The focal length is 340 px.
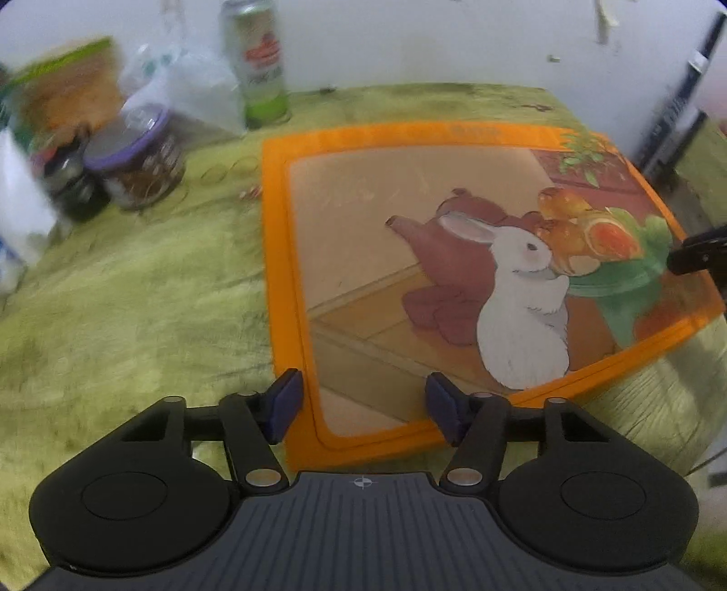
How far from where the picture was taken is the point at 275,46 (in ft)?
0.945

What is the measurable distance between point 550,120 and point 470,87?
133mm

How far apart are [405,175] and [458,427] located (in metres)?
0.187

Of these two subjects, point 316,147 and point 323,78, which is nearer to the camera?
point 316,147

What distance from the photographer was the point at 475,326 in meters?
0.180

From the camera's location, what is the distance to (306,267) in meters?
0.195

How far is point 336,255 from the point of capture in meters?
0.200

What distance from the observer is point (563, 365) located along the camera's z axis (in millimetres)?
168

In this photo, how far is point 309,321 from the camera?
18.0 cm

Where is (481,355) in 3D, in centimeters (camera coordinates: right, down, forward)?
(6.2, 3.0, 17.1)

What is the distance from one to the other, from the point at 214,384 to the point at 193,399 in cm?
2.0

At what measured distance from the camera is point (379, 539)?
0.045 m

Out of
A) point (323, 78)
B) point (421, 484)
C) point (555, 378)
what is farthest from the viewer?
point (323, 78)

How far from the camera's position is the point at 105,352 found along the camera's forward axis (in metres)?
0.221

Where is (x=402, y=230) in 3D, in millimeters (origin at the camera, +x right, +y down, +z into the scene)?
(24, -43, 211)

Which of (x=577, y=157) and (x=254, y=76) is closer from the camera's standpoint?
(x=577, y=157)

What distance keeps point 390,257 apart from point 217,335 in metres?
0.138
